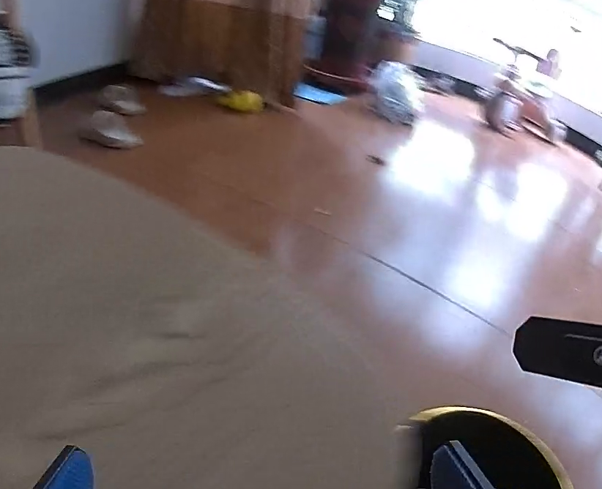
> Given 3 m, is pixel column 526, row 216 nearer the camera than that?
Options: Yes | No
Yes
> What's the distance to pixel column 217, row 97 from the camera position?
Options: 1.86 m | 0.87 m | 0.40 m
1.86 m
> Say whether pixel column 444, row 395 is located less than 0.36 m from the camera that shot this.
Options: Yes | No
No
